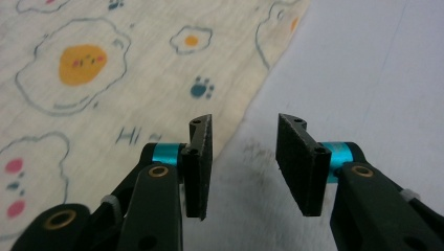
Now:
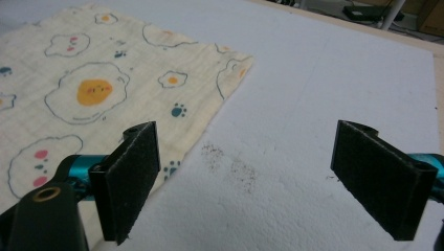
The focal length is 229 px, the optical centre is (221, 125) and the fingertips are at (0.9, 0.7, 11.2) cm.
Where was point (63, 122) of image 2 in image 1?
[41, 113]
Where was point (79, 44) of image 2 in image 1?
out of view
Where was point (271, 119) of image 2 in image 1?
[344, 100]
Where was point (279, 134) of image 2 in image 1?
[357, 124]
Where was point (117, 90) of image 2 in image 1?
[114, 60]
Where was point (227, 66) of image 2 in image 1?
[270, 14]
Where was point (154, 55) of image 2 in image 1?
[163, 3]
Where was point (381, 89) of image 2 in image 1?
out of view
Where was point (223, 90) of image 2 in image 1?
[267, 53]
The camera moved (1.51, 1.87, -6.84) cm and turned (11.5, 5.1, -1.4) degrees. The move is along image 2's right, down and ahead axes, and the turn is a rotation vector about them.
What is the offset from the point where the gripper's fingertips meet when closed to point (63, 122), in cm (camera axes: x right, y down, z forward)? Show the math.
Match in image 1: (41, 113)
Lens distortion: small
Without the rotation = (41, 113) rotated by (-11.5, -5.1, 1.4) degrees = (4, 155)
Shift in x = 4 - 63 = -59 px
Pixels from centre = 4 - 221 = -217 px
Depth = (focal length × move right - pixels from centre × move ahead) / shift = (229 × 1.51 - (-217) × (-6.84)) / (-59) = (345.79 - 1484.28) / (-59) = -1138.49 / (-59) = 19.3 cm
Right of the camera ≈ -13.6 cm
Down from the camera ≈ -0.2 cm
From the fingertips = (right, down, depth) - fingertips = (-13.6, -0.2, 19.3) - (0.9, 0.7, 11.2) = (-14.5, -0.9, 8.1) cm
If I closed now, would that point be between the fingertips? no
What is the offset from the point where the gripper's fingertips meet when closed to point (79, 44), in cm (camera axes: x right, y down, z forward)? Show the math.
Match in image 1: out of view, so can't triangulate
Depth by eye ≈ 27.7 cm
Right of the camera ≈ -17.5 cm
Down from the camera ≈ -9.9 cm
From the fingertips = (right, down, depth) - fingertips = (-17.5, -9.9, 27.7) - (0.9, 0.7, 11.2) = (-18.4, -10.6, 16.5) cm
If I closed now, would that point be between the fingertips? no
